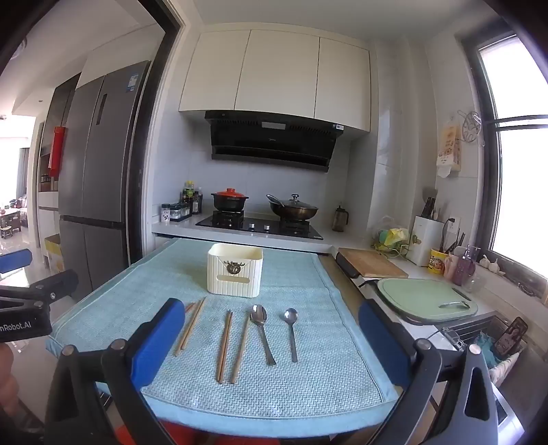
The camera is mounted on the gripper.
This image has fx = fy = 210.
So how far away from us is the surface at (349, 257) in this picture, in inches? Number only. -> 34.2
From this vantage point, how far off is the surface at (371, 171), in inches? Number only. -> 45.2
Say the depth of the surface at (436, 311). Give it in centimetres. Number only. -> 43.6
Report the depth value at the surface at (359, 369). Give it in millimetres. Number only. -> 353
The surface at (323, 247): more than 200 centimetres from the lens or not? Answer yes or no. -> No
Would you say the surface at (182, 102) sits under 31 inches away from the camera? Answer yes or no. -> No
